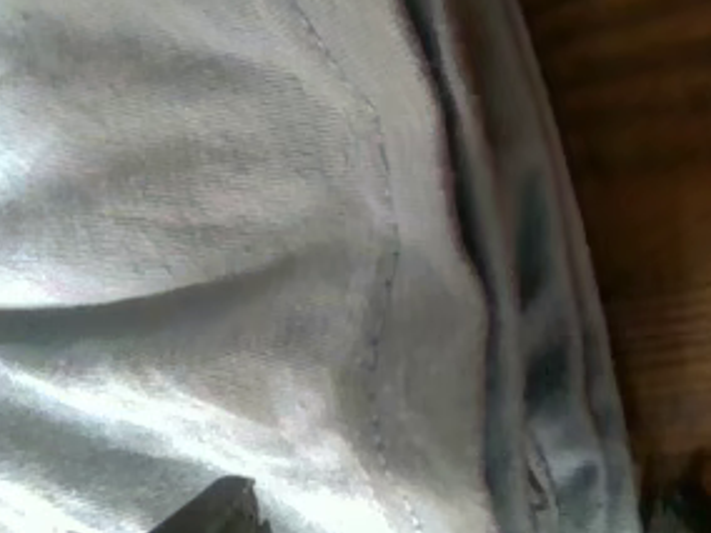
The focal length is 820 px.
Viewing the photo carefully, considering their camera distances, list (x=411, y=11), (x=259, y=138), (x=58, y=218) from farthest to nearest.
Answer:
(x=58, y=218) > (x=259, y=138) > (x=411, y=11)

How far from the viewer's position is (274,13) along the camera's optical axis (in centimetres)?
8.8

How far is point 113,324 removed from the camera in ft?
0.420

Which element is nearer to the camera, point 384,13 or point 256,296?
point 384,13

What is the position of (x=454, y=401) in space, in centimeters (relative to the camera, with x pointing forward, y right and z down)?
(9.0, 1.1, 1.5)

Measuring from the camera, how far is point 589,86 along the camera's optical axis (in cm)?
7.8

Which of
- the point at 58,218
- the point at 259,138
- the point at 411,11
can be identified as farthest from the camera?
the point at 58,218

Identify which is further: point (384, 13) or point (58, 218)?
point (58, 218)

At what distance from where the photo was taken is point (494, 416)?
0.291 feet

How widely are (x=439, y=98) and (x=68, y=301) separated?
0.262 ft

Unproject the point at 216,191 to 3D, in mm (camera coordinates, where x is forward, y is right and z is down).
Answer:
(107, -17, -10)

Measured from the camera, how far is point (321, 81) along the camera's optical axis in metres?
0.089

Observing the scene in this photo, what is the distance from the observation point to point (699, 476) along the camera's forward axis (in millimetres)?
91

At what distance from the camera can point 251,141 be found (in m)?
0.100

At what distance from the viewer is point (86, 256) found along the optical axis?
12.7 centimetres

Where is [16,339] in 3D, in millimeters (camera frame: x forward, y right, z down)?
(144, -56, 12)

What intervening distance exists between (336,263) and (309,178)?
0.035 ft

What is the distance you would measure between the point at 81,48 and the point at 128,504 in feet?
0.236

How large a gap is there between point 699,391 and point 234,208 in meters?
0.060

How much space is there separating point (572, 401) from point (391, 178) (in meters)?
0.032

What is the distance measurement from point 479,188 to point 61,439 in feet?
0.303

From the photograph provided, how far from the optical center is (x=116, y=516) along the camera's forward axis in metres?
0.139

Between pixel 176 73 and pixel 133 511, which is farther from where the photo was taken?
pixel 133 511
